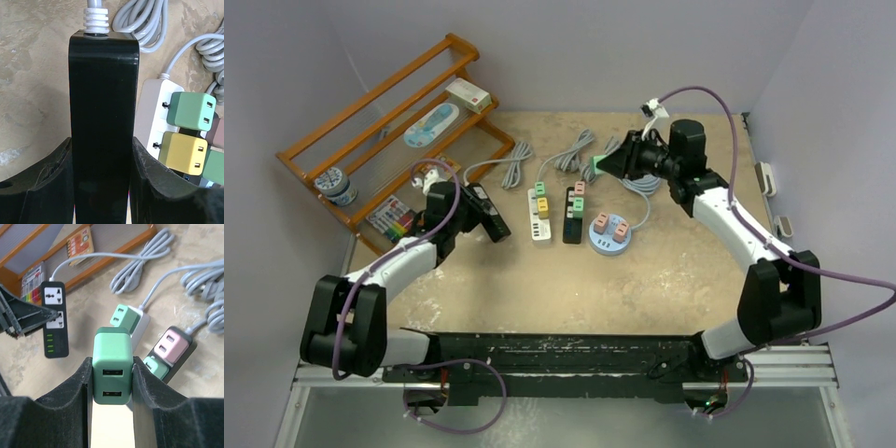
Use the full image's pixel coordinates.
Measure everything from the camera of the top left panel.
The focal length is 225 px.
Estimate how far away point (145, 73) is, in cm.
28.9
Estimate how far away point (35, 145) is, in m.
0.206
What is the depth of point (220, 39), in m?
0.330
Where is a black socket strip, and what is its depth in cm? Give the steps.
Position in the image: (104, 108)
Endpoints: (71, 128), (133, 128)
Apparent size = 133 - 71 = 62 px
Physical size ≈ 3.0 cm
Depth = focal length × physical size / apparent size = 225 × 3.0 / 62 = 10.9 cm
